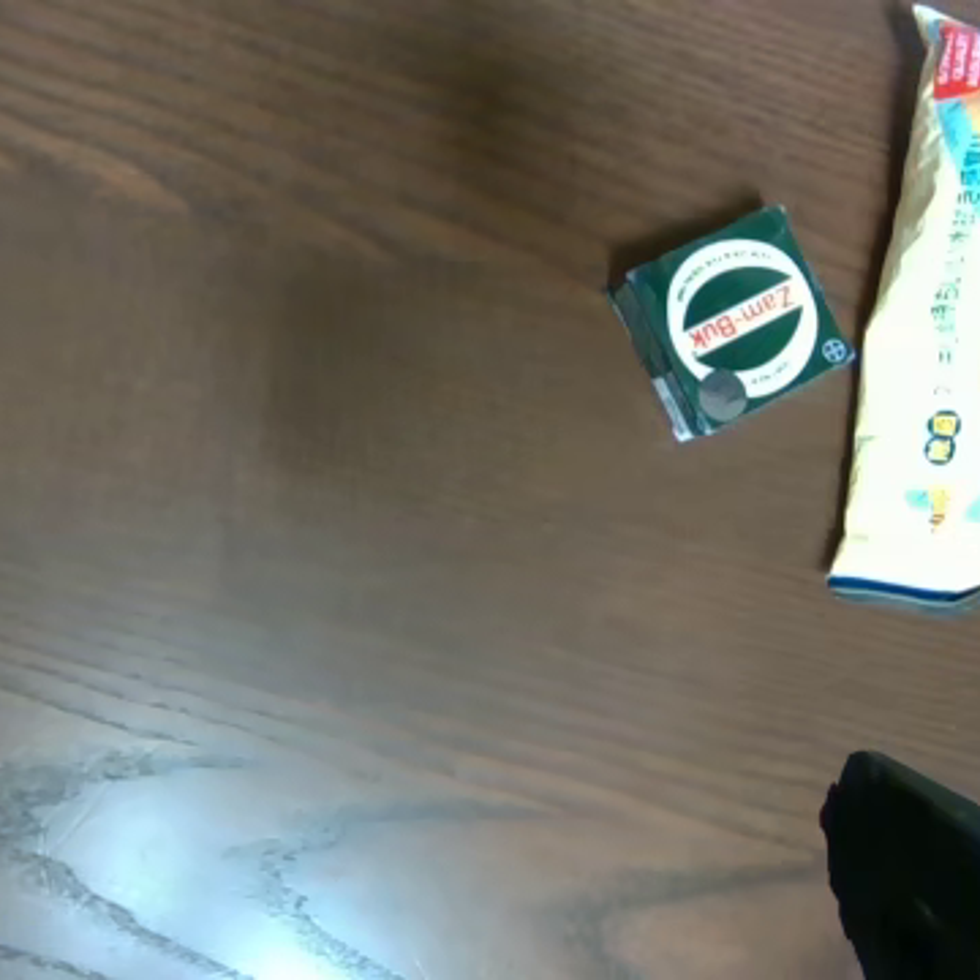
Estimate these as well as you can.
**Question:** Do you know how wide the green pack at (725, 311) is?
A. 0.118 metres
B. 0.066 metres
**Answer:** B

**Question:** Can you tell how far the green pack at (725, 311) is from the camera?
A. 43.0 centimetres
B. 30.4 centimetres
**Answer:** B

